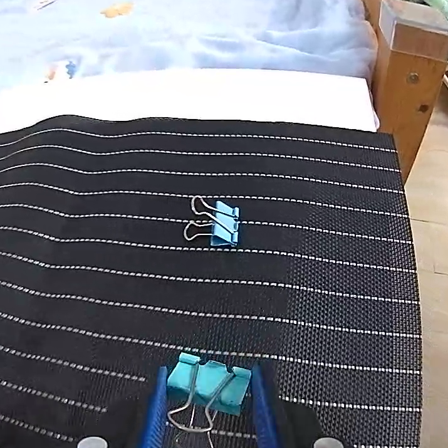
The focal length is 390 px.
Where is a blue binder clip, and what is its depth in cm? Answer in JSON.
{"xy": [222, 223], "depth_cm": 22.3}
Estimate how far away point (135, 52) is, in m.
0.43
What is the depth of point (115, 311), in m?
0.21
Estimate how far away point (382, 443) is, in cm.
16.2
